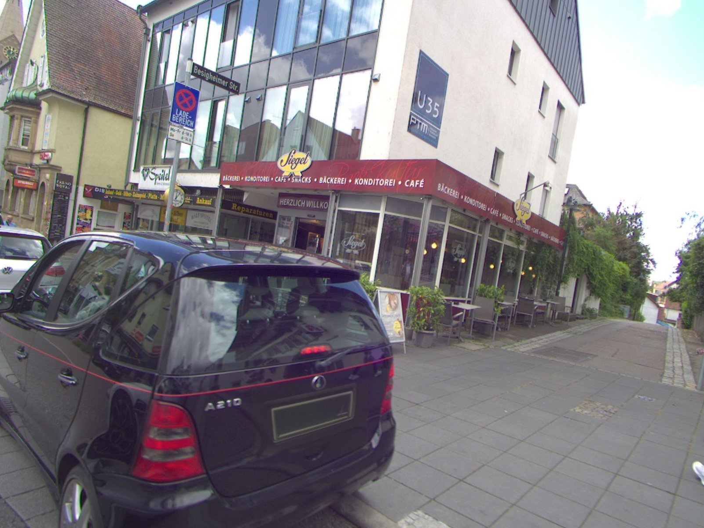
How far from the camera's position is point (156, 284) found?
2.65 m

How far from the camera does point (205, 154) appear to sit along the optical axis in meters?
16.4

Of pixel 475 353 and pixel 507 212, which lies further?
pixel 507 212

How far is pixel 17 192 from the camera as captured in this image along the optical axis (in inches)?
1008

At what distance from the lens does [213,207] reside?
49.9 ft

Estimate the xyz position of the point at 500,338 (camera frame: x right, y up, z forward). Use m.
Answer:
(3.69, -1.77, 10.61)

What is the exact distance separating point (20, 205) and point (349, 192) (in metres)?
23.9

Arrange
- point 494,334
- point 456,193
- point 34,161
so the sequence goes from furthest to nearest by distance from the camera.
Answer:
1. point 34,161
2. point 494,334
3. point 456,193

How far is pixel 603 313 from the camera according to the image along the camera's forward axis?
75.8 ft

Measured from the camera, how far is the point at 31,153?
896 inches

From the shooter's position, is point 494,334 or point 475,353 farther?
point 494,334

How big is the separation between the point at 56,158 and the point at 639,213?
4591cm

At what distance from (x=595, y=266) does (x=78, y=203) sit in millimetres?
24242

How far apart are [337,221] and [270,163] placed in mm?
3018

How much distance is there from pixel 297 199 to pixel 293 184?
113 cm

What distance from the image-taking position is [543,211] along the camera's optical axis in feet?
65.2

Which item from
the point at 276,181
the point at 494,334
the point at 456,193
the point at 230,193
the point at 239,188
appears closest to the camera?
the point at 456,193

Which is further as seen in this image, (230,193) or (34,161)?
(34,161)

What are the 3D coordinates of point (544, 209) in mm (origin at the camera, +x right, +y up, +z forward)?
(8887, 2411, 19820)

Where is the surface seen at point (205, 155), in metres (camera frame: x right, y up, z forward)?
(-5.41, 3.84, 16.39)

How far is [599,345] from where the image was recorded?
11642mm

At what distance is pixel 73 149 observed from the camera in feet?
70.0

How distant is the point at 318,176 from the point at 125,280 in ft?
30.0
